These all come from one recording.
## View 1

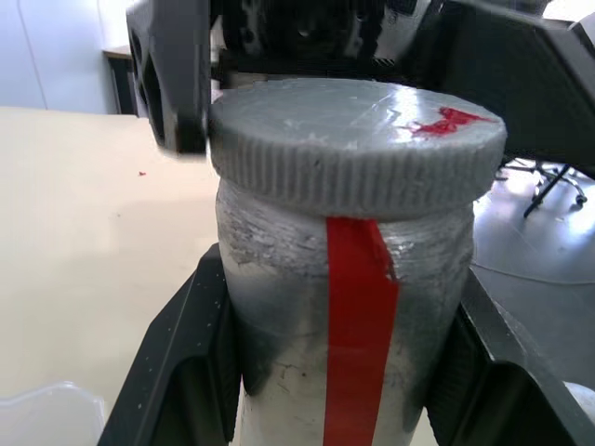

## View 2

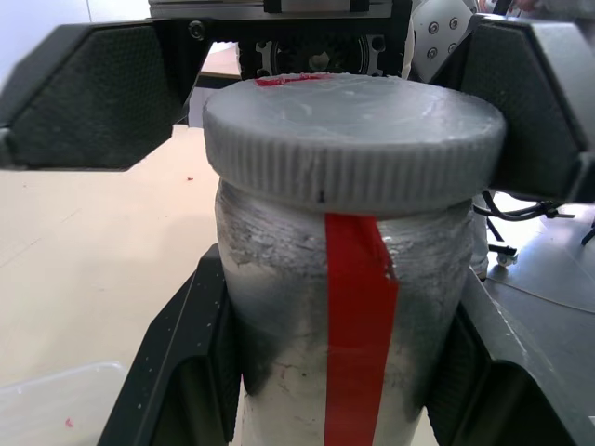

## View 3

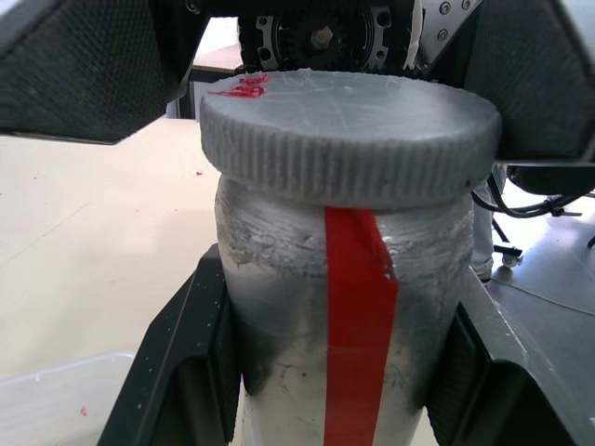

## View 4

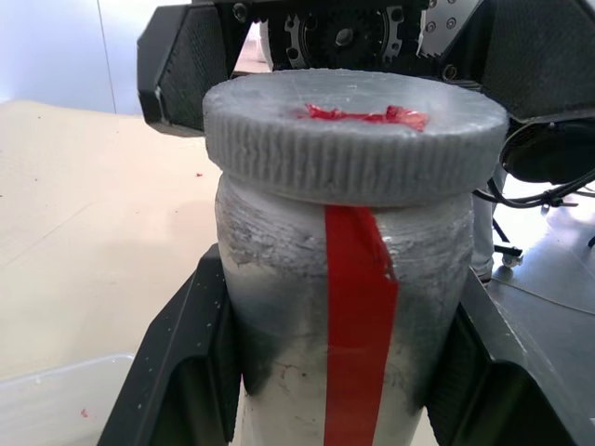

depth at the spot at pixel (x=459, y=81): 11.6 cm
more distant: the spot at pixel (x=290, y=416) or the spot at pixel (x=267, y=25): the spot at pixel (x=267, y=25)
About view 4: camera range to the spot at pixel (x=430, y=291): 5.7 cm
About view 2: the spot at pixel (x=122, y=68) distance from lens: 6.9 cm
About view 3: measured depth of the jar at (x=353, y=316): 5.7 cm
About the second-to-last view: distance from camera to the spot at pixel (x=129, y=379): 5.7 cm
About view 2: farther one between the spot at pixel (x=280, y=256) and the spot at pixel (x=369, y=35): the spot at pixel (x=369, y=35)
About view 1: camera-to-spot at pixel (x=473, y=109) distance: 6.4 cm
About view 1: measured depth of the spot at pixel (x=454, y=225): 5.7 cm
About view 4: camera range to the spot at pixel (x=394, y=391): 6.4 cm
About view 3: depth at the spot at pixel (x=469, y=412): 6.1 cm
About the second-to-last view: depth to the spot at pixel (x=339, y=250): 5.4 cm
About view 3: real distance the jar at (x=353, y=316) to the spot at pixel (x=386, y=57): 9.9 cm
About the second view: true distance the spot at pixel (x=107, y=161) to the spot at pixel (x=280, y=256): 3.9 cm
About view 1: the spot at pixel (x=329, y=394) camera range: 6.3 cm
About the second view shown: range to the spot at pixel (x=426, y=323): 5.9 cm
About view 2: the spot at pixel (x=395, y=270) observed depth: 5.4 cm
